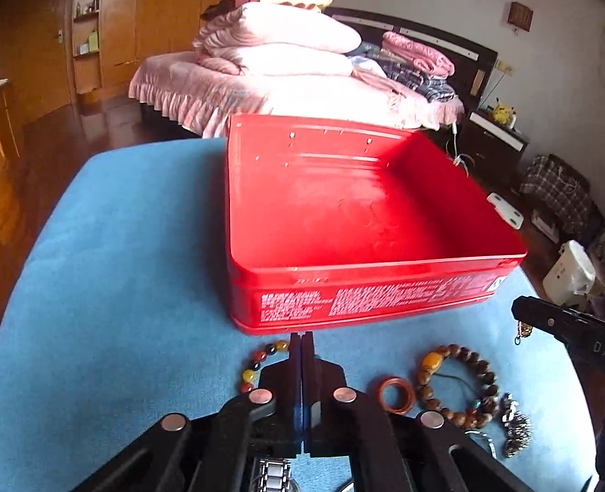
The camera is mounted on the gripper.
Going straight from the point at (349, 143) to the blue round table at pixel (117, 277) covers 298mm.
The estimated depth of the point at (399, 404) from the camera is 155mm.
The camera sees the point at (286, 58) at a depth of 941mm.
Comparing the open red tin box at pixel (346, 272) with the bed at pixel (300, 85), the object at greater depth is the bed.
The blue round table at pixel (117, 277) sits 193mm from the camera.
